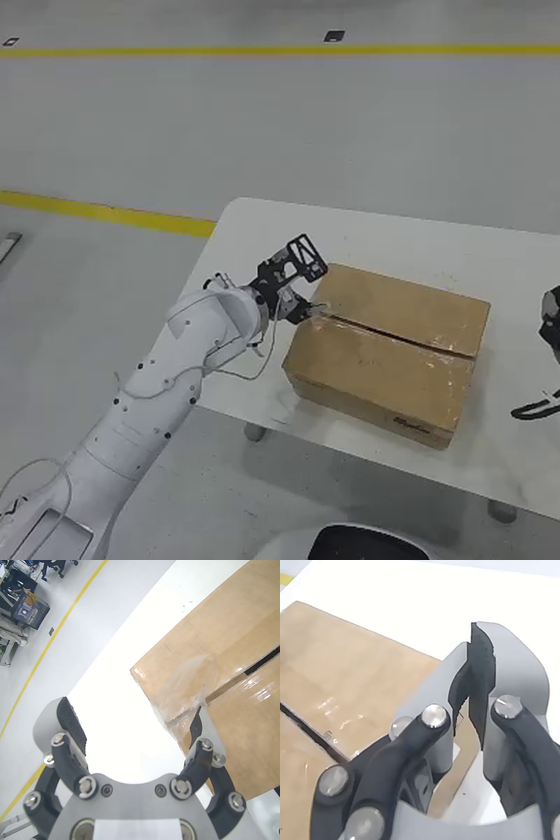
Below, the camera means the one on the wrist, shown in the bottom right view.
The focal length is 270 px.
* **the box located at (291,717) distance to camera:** 328mm.
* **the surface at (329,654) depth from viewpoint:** 339mm.
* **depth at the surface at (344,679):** 310mm.
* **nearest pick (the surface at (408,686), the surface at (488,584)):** The surface at (408,686).
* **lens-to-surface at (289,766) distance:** 291mm.
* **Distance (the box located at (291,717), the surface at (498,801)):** 261mm.
